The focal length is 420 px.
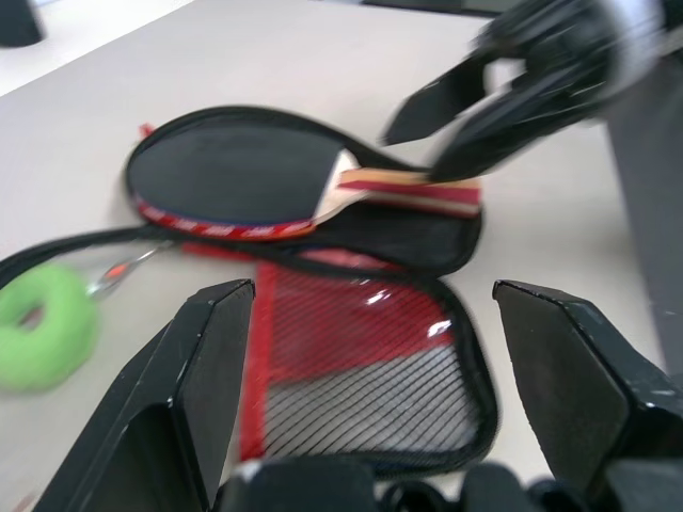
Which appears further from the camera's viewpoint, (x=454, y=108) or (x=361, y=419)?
(x=454, y=108)

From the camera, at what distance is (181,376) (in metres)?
0.062

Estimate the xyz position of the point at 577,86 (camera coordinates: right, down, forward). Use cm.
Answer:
(9.6, -7.1, 16.9)

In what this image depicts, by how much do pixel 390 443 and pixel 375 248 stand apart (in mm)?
117

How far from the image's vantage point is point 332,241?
258mm

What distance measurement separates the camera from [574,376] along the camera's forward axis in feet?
0.229

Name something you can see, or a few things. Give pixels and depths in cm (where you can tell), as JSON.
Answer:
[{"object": "table tennis paddle", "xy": [229, 176]}, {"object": "case", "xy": [362, 362], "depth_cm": 20.7}]

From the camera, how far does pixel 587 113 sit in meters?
0.176

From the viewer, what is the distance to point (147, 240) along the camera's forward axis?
0.266m

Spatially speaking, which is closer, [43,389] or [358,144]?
[43,389]

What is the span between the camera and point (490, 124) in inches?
6.40

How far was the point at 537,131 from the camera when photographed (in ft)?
0.554

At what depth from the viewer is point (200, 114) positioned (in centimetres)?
35.2

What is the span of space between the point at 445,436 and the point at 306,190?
17.7 centimetres

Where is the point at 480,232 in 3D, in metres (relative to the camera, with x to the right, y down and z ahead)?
(0.092, -0.018, 0.279)

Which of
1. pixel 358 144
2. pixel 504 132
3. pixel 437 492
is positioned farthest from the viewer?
pixel 358 144

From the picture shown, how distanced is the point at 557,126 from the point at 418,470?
15.4 centimetres

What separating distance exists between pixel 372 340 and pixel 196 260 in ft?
0.406
